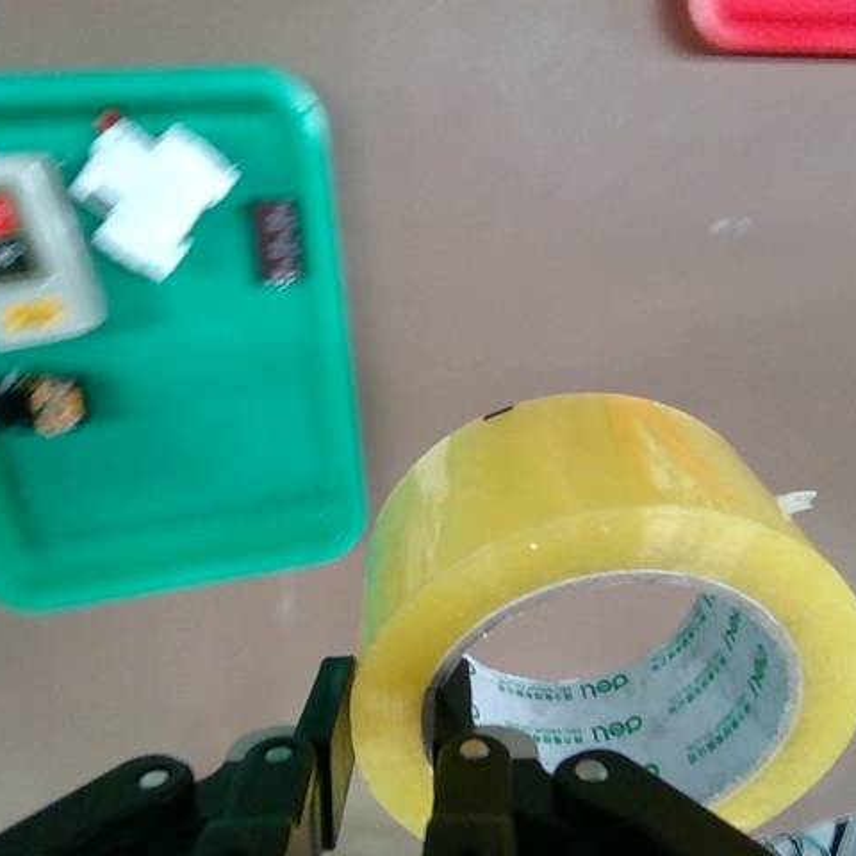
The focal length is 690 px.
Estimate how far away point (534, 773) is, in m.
0.118
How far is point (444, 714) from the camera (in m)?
0.134
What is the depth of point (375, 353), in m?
0.497
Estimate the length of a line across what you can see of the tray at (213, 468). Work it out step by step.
True span ≈ 33.3 cm
Opposite edges: (81, 72), (136, 594)
Span in pixels = √((136 - 81)² + (594 - 72)²) = 525 px
